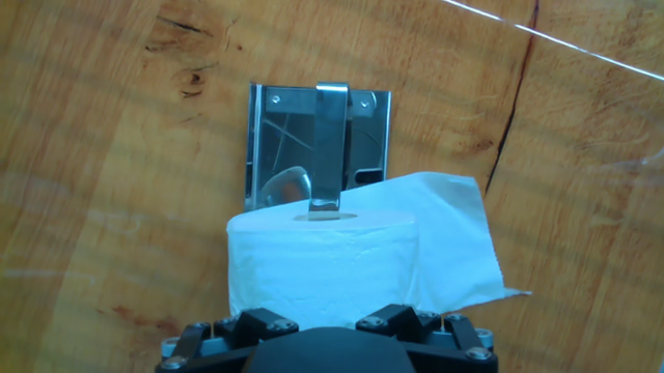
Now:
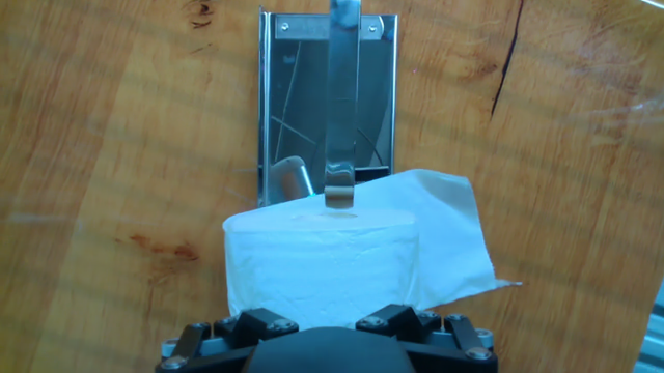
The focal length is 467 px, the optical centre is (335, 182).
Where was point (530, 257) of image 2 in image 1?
[523, 340]
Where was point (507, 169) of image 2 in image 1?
[501, 248]
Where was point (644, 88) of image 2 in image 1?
[647, 168]
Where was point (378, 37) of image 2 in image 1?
[370, 114]
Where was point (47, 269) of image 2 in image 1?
[29, 338]
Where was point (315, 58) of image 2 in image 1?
[303, 134]
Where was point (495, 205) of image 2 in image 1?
hidden
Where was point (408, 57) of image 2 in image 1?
[401, 131]
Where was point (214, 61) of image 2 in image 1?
[203, 131]
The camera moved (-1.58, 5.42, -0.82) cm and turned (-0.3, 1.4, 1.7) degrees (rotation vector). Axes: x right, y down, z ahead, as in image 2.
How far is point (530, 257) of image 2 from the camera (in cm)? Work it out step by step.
In image 1: (523, 340)
Lens distortion: small
Without the rotation = (523, 340) rotated by (0.3, -1.4, -1.7) degrees = (514, 330)
Disparity in y = 330 − 257 = 73 px
Pixels from centre = 330 − 182 = 148 px
Depth = (focal length × move down − pixels from centre × move ahead) / disparity = (467 × 5.42 − 148 × (-0.82)) / 73 = (2531.14 − (-121.36)) / 73 = 2652.5 / 73 = 36.3 cm
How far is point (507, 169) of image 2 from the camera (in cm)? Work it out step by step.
In image 1: (501, 248)
Lens distortion: small
Without the rotation = (501, 248) rotated by (0.3, -1.4, -1.7) degrees = (490, 240)
Disparity in y = 240 − 169 = 71 px
Pixels from centre = 240 − 182 = 58 px
Depth = (focal length × move down − pixels from centre × move ahead) / disparity = (467 × 5.42 − 58 × (-0.82)) / 71 = (2531.14 − (-47.56)) / 71 = 2578.7 / 71 = 36.3 cm
